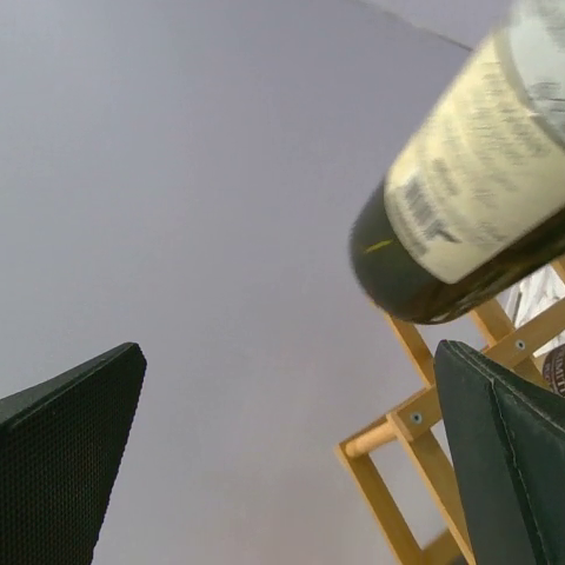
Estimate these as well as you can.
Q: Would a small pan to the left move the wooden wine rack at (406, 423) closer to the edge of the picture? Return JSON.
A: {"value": "yes"}
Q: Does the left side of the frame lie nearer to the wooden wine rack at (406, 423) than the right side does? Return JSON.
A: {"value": "no"}
